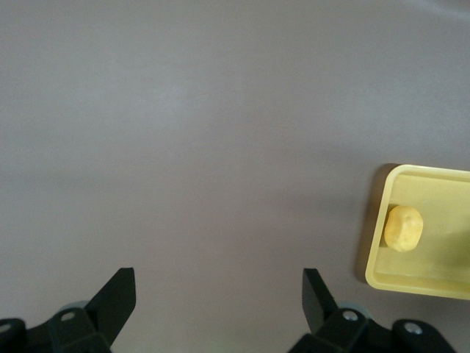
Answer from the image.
Looking through the camera, the yellow potato at (404, 227) is about 539mm away.
The estimate for the length of the yellow potato at (404, 227) is 88mm.
